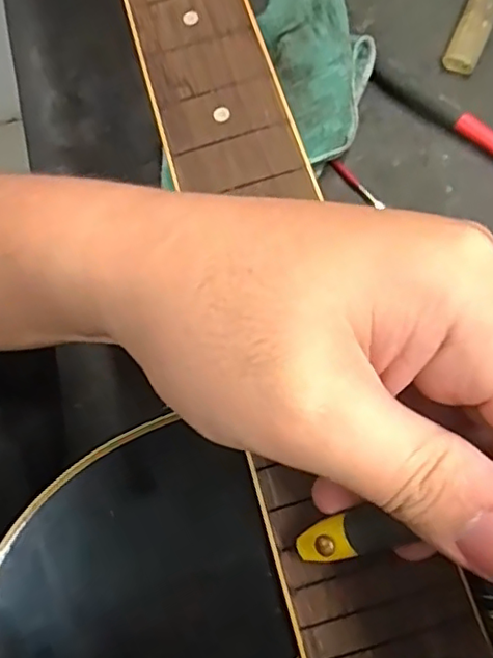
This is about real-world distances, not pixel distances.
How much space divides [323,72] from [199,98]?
122 millimetres

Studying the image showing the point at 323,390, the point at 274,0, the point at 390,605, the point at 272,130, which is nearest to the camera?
the point at 323,390

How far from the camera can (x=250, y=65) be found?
0.877 ft

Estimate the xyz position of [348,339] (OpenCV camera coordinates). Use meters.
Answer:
(0.023, 0.003, 0.142)

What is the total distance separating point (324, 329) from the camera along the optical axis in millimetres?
141

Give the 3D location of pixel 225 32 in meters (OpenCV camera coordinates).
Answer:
(-0.007, -0.119, 0.272)

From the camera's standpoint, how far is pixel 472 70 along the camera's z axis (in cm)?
38.6

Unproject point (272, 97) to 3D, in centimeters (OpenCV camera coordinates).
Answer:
(1.1, -9.0, 25.9)

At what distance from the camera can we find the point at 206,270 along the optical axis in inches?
6.17

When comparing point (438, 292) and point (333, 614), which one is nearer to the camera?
point (438, 292)

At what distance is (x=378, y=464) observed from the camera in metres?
0.143

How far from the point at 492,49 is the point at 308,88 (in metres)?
0.122

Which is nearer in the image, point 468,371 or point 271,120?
point 468,371

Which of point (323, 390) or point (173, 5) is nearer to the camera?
point (323, 390)

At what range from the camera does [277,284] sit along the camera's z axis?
0.478 ft

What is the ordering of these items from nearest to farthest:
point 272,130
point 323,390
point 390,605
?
point 323,390, point 390,605, point 272,130

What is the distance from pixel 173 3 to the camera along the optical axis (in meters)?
0.281

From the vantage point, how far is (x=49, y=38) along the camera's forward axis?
0.419m

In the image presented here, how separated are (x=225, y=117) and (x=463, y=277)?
0.150 m

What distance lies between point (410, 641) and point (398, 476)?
77 millimetres

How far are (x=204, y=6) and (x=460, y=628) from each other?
0.260 m

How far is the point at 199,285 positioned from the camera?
0.511 feet
